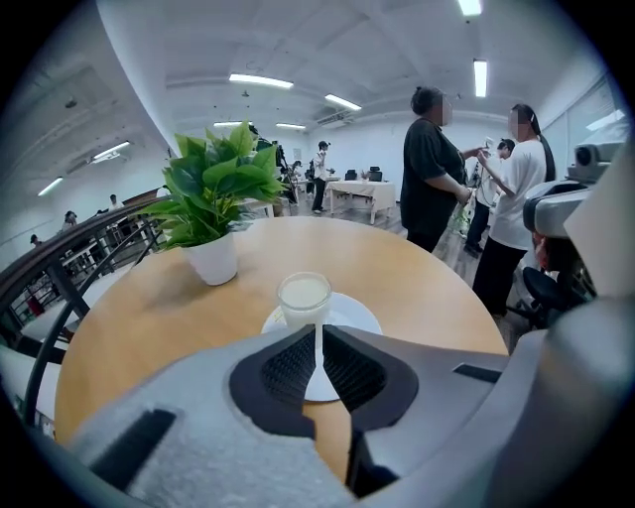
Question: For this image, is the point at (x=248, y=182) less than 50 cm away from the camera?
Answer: yep

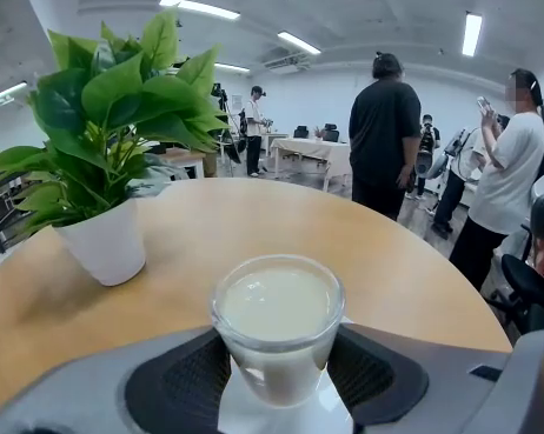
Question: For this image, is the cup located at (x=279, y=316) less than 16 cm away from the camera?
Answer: yep

